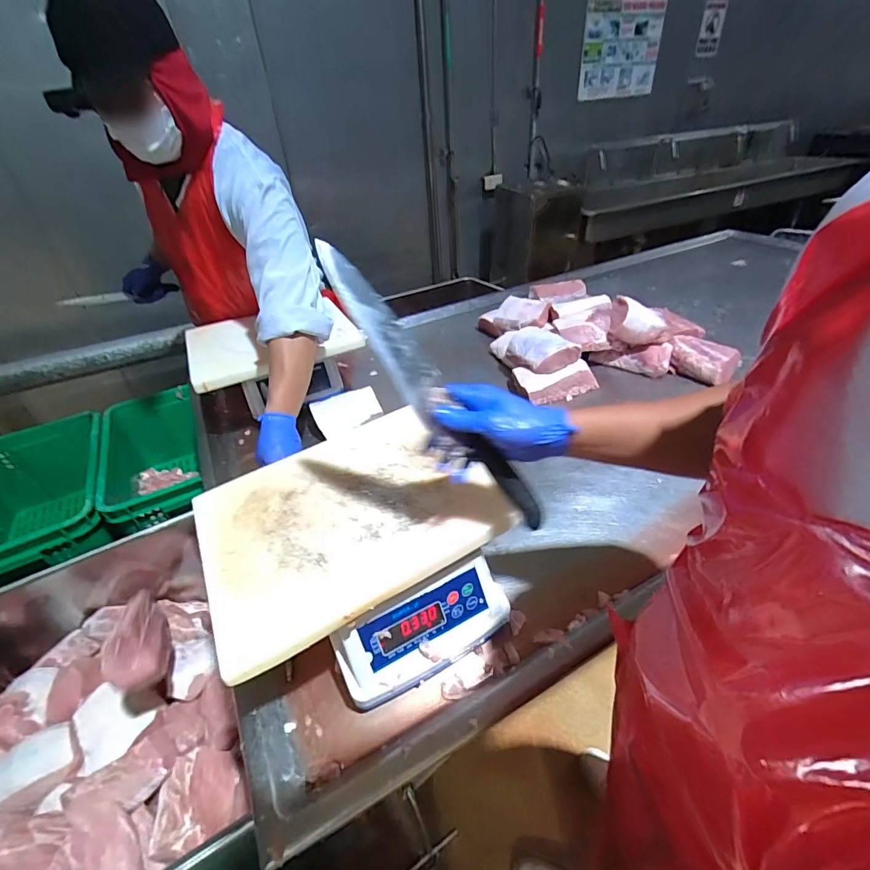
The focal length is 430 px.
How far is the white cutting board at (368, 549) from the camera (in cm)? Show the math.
Edge pixels: (218, 667), (515, 510)
Real size across the line of sight ≈ 45.2 cm
Size in the image = sqrt((515 - 218)^2 + (667 - 510)^2) = 336 px
Depth = focal length * real size / size in the image = 430 * 45.2 / 336 = 57.8 cm
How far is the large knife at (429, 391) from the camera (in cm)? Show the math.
Edge pixels: (314, 247), (536, 530)
Real size across the line of sight ≈ 37.5 cm
Size in the image = sqrt((536 - 314)^2 + (530 - 247)^2) = 360 px
Depth = focal length * real size / size in the image = 430 * 37.5 / 360 = 44.8 cm
